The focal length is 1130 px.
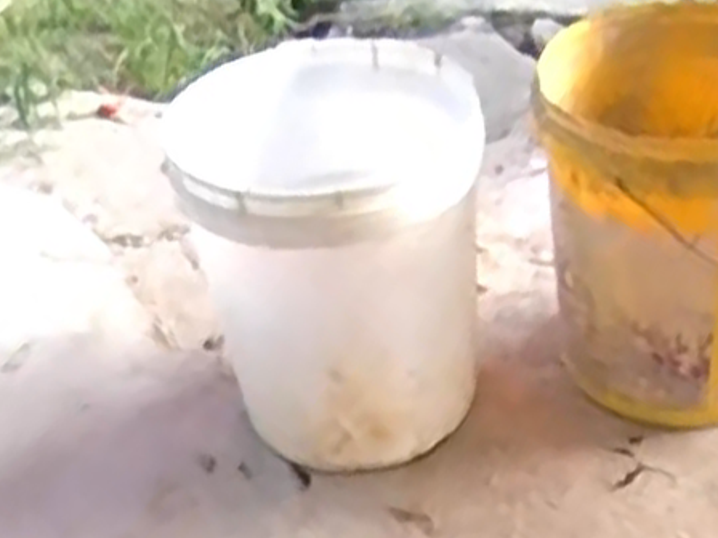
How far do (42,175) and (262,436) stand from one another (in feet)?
2.491

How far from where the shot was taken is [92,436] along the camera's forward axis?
52.86 inches

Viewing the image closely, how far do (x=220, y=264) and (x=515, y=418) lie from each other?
395mm

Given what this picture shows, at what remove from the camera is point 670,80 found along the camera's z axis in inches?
50.20

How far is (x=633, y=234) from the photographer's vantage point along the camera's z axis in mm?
1073

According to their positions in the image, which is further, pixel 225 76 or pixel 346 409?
pixel 225 76

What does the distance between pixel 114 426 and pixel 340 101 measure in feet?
1.528

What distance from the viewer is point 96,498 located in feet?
4.160

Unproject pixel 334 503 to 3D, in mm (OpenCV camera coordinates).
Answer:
(-25, 247, 1201)

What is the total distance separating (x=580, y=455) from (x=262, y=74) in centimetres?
55.4

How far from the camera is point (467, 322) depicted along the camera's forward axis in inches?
47.87

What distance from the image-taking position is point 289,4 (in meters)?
2.785

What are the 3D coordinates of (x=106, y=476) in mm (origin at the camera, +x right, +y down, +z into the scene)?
(-280, 231, 1291)

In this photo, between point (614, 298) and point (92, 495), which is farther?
point (92, 495)

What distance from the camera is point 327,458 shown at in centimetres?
121.8

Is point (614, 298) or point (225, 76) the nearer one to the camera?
point (614, 298)

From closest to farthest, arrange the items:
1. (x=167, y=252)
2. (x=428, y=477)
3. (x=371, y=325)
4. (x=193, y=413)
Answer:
(x=371, y=325)
(x=428, y=477)
(x=193, y=413)
(x=167, y=252)

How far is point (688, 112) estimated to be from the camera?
52.08 inches

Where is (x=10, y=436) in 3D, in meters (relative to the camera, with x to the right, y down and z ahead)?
(-0.402, 0.194, 1.351)

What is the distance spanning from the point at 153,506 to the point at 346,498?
0.696ft

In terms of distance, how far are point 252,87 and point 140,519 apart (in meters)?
0.489

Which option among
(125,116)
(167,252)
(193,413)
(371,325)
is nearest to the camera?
(371,325)

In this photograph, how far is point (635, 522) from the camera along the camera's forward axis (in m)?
1.135
